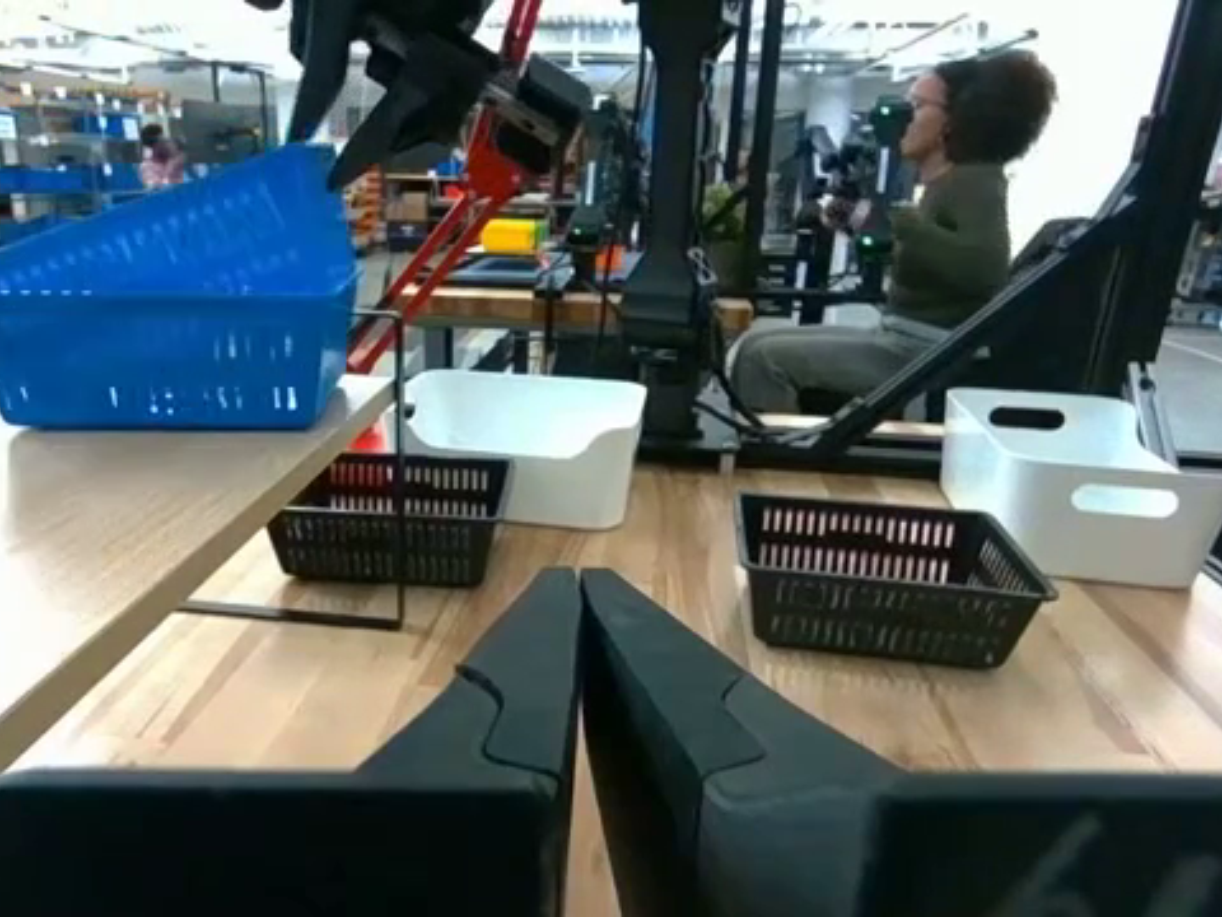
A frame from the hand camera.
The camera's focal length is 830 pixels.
Okay, and how long is the black bin at (x=907, y=584)?
(A) 32.4 centimetres
(B) 15.3 centimetres
Answer: B
How far away from the viewer does the black bin at (x=907, y=584) sit?
(A) 5.4 centimetres
(B) 21.4 centimetres
(C) 10.7 centimetres
(D) 42.6 centimetres
Answer: D
